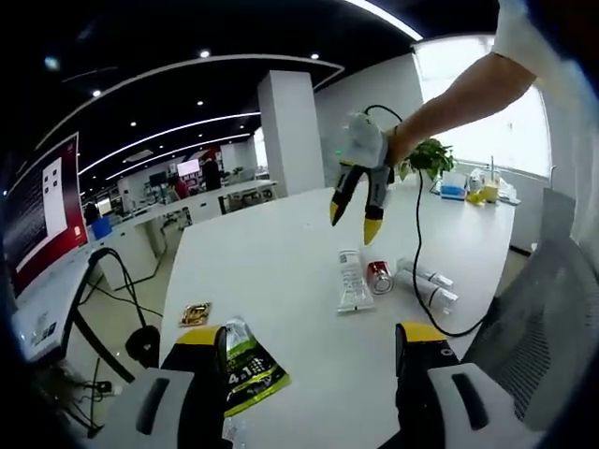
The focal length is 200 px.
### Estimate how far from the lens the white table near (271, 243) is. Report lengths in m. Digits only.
0.58

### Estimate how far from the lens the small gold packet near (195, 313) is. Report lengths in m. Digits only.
0.31

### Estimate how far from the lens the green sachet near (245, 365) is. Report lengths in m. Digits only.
0.21

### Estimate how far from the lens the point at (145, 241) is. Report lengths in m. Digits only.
2.00

